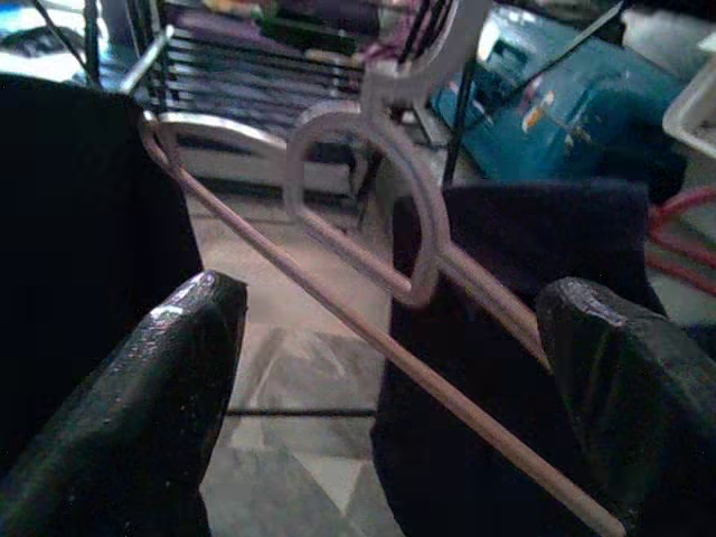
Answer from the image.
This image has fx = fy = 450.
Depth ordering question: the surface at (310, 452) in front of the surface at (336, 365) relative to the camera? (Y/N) Y
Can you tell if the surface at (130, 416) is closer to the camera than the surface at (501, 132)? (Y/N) Y
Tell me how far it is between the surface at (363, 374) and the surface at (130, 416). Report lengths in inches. A straight line from the surface at (363, 374) to the surface at (130, 416) would be 38 inches long.
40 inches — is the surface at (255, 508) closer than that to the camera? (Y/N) Y
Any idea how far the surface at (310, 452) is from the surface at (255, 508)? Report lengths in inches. Taking depth into account, the surface at (310, 452) and the surface at (255, 508) are 5 inches apart.
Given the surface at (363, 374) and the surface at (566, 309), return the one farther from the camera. Checking the surface at (363, 374) against the surface at (566, 309), the farther from the camera turns out to be the surface at (363, 374).
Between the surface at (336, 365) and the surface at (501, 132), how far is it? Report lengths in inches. The vector from the surface at (501, 132) to the surface at (336, 365) has a length of 23 inches.
